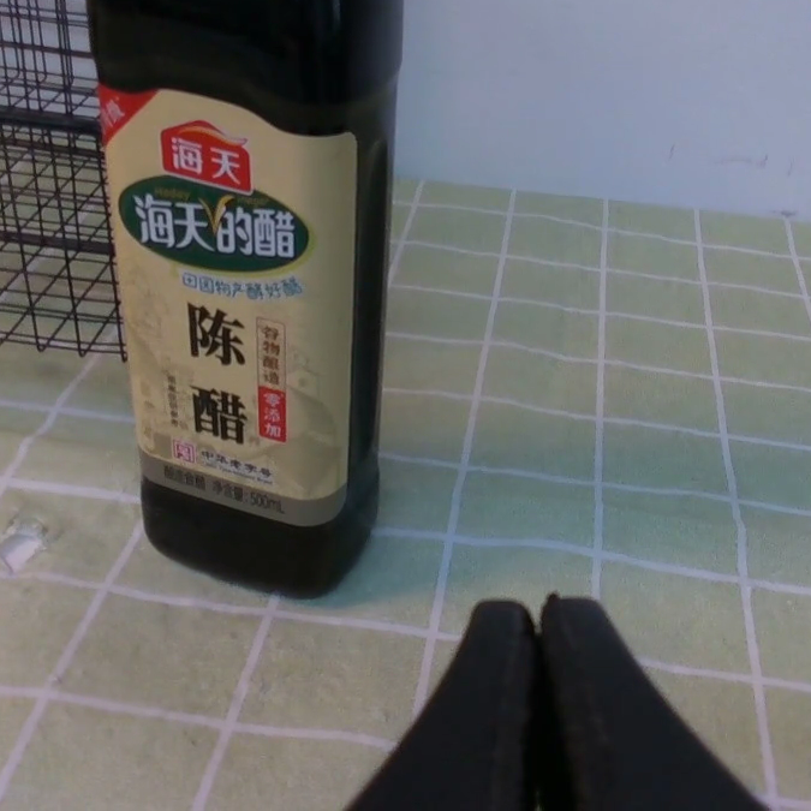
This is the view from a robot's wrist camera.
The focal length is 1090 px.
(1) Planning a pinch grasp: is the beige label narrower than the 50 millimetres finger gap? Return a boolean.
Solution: false
